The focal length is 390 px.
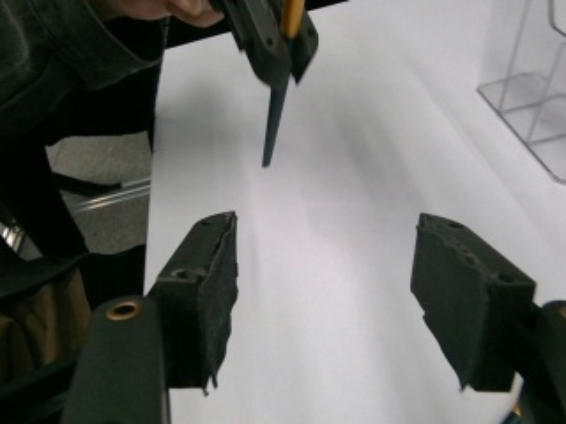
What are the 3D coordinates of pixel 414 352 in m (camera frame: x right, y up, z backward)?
(0.072, -0.077, -0.209)

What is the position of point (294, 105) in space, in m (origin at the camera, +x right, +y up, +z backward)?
(0.011, 0.105, -0.376)

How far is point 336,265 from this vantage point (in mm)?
254

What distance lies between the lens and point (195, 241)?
8.7 cm

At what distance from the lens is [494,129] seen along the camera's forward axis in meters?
0.30

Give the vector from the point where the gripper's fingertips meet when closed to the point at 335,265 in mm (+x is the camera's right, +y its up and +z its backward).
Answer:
(24, -29, -142)

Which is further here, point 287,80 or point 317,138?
point 317,138

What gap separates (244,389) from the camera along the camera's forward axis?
216mm

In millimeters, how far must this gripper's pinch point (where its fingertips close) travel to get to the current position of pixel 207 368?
51

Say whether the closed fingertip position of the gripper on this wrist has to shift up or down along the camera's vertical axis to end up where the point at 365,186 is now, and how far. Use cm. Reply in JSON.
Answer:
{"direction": "up", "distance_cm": 2.6}

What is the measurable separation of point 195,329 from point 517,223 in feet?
0.80

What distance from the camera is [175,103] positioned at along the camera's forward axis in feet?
1.37

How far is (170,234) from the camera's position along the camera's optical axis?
30.2cm

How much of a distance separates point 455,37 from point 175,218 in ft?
1.10

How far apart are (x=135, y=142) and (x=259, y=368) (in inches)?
55.16

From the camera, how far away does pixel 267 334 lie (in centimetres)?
23.4

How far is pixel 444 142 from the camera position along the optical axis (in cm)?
30.4

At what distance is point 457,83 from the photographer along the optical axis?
347mm

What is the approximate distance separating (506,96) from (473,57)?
0.320 ft

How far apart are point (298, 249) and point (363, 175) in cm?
8.2

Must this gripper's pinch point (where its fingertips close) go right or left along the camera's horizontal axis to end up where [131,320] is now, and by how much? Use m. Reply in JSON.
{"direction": "left", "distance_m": 0.035}

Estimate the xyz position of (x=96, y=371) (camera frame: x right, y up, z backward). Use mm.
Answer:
(-26, -22, -53)

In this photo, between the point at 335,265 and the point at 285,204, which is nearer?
the point at 335,265

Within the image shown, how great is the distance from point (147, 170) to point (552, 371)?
138.8 centimetres

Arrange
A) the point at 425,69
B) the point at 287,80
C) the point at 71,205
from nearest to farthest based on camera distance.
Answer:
the point at 287,80
the point at 425,69
the point at 71,205

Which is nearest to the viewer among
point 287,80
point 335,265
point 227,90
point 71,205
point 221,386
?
point 287,80

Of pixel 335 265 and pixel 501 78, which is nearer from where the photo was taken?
pixel 335 265
